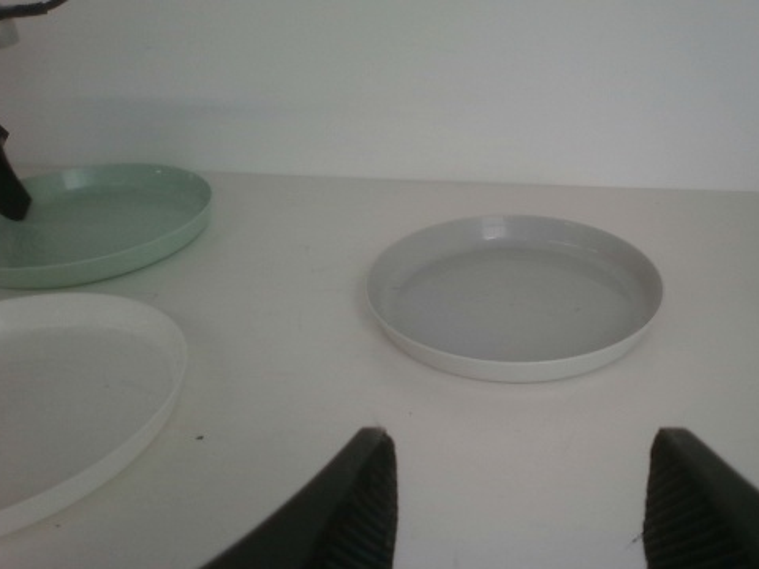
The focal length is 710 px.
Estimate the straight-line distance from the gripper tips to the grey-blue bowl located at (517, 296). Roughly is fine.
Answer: 35 centimetres
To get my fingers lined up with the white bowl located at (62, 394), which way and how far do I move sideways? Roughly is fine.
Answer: 23 centimetres left
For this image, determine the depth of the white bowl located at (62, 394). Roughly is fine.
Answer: 38 centimetres
